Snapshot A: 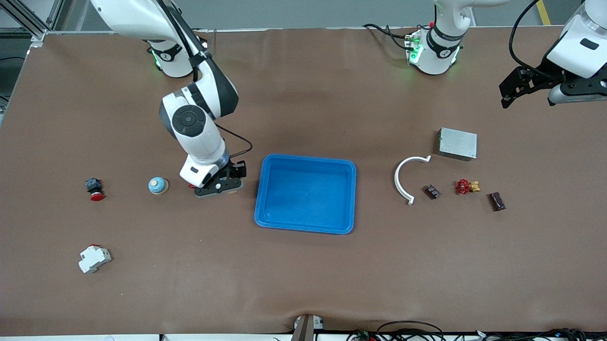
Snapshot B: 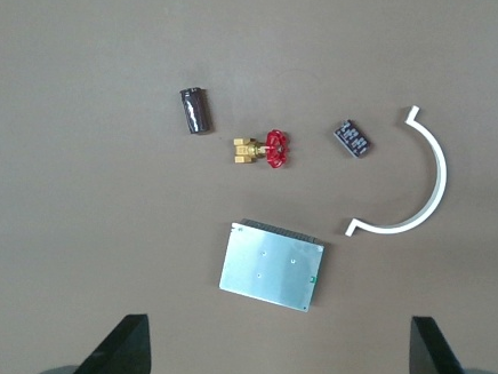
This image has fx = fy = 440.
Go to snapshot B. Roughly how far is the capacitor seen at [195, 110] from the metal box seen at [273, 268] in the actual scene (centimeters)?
approx 24.3 centimetres
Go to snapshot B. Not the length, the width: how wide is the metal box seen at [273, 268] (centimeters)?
I'd estimate 13.0 centimetres.
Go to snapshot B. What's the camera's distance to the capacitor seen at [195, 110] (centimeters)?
61.1 centimetres from the camera.
